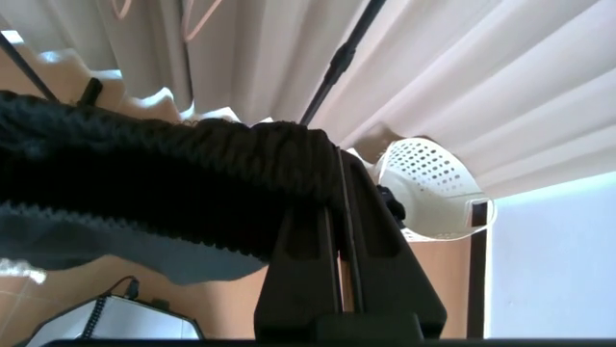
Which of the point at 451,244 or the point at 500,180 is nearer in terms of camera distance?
the point at 500,180

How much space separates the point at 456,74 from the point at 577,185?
70.3 cm

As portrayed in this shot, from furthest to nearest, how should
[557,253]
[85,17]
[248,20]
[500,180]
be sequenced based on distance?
[500,180] → [557,253] → [85,17] → [248,20]

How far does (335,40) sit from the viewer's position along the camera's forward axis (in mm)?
780

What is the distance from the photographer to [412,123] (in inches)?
43.22

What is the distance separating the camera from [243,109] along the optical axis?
122.7cm

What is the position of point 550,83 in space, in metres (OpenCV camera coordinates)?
(0.599, -0.221, 0.764)

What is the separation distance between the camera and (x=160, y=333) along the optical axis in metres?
0.84

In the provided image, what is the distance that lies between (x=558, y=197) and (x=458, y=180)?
1.173 ft

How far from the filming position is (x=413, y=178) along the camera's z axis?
1.43m

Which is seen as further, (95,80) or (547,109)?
(95,80)

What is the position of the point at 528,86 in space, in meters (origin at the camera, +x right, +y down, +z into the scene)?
(0.568, -0.222, 0.794)

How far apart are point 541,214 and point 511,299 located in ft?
1.17

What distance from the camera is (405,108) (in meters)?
1.06

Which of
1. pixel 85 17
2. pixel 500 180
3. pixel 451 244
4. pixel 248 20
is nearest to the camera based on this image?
pixel 248 20

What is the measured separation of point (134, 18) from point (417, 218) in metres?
1.29

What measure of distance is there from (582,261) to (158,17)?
5.005 ft

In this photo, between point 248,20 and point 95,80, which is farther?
point 95,80

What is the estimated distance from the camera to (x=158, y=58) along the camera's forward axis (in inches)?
43.51

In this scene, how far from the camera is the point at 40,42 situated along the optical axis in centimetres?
118.5

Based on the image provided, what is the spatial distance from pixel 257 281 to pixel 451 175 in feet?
2.88

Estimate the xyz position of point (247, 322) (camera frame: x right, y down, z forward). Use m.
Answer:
(-0.211, 0.544, 1.148)

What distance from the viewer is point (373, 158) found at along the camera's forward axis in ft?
4.61
